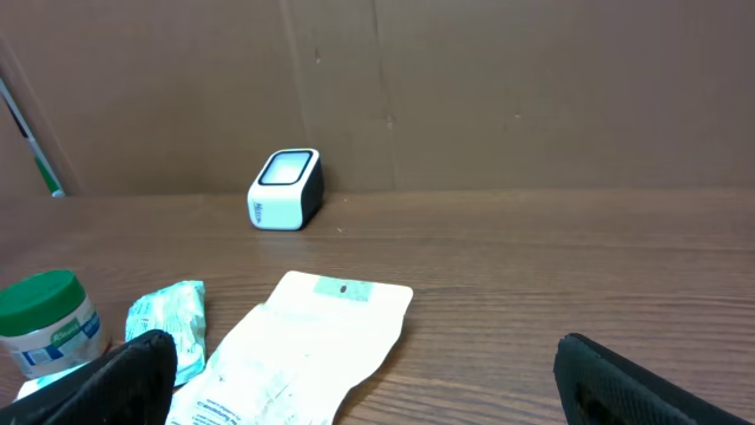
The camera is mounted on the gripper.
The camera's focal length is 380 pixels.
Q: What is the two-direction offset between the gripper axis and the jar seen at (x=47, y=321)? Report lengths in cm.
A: 28.1 cm left and 15.0 cm down.
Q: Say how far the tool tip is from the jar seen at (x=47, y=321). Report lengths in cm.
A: 36.6 cm.
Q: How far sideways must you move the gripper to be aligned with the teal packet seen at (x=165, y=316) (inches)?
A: 8.0 in left.
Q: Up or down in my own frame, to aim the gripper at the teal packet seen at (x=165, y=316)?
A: Down.
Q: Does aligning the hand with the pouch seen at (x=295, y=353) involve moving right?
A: Nope.
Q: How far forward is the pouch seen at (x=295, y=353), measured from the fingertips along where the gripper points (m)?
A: 0.167 m.
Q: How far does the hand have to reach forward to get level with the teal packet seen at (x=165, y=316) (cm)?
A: 21.9 cm.
